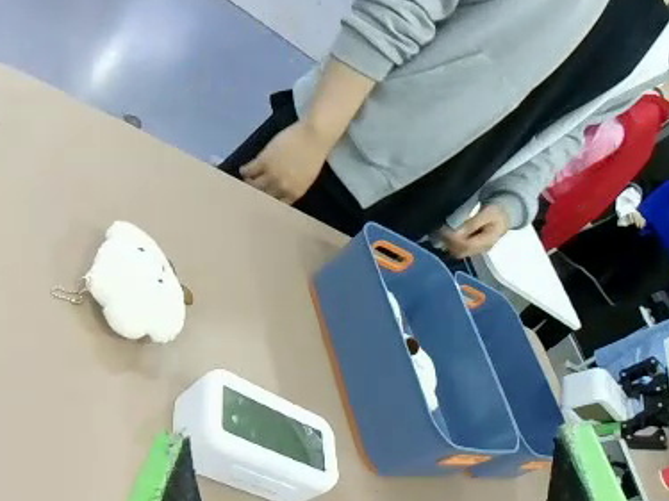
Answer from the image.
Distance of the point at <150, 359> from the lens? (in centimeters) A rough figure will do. It's about 50 cm away.
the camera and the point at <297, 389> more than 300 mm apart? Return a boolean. true
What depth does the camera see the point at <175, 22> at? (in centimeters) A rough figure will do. Close to 259 cm.
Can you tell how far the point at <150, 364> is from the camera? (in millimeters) Around 495 mm.
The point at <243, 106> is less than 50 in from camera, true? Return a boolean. false
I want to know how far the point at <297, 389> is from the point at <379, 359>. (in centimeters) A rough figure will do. My estimate is 9 cm.
